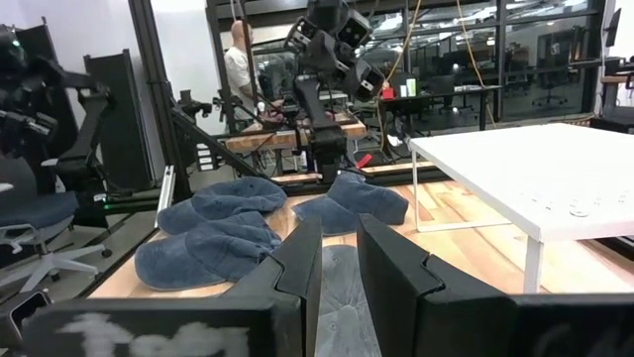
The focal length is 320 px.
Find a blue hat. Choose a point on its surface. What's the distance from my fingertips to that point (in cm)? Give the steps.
Where the fingertips would meet: at (346, 230), depth ≈ 10.9 cm
Blue hat: at (205, 257), depth ≈ 45.9 cm
Ahead = object depth - fingertip depth = 45.9 - 10.9 = 35.0 cm
Right of the fingertips ≈ -16.7 cm
Down from the fingertips ≈ 9.8 cm
Distance = sqrt(ahead^2 + right^2 + down^2) = sqrt(35.0^2 + (-16.7)^2 + 9.8^2) = 40.0 cm
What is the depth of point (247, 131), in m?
2.000
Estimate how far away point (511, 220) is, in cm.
22.9
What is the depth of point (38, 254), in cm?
219.7
